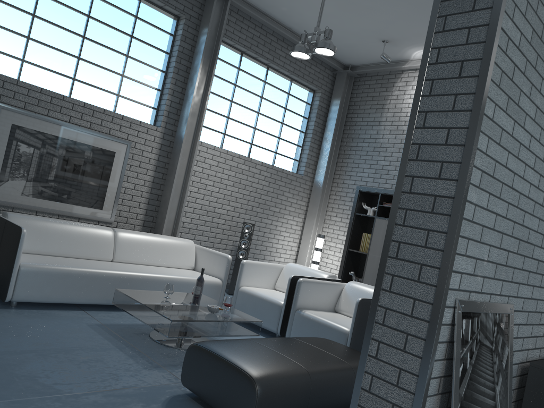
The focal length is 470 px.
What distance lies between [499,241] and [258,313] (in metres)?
3.04

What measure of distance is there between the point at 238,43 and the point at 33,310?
4.49m

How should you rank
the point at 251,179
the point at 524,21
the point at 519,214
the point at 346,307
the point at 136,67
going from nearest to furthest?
the point at 524,21 → the point at 519,214 → the point at 346,307 → the point at 136,67 → the point at 251,179

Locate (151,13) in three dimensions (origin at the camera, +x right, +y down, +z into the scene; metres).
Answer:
(-1.52, -2.41, 5.96)

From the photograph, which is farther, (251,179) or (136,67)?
(251,179)

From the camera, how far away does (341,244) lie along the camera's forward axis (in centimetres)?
777

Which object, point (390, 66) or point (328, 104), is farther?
point (328, 104)

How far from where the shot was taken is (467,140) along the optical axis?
1879 mm

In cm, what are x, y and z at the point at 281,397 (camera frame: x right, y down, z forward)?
(5, 103, 251)

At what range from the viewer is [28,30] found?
503 centimetres

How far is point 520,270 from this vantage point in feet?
7.91

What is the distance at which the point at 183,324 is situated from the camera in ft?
11.1

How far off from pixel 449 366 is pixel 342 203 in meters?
6.00

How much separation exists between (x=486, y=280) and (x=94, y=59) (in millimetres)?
5024

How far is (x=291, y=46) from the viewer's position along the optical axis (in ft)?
24.3

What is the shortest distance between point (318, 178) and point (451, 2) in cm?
593

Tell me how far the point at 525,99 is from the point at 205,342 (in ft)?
7.07

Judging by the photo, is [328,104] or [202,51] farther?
[328,104]

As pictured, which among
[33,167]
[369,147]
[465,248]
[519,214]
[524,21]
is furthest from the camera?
[369,147]

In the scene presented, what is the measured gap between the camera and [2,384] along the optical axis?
246 cm

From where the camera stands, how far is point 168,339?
3857 mm

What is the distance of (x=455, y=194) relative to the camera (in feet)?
6.17

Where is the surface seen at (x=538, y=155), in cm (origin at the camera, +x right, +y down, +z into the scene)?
(135, -25, 239)
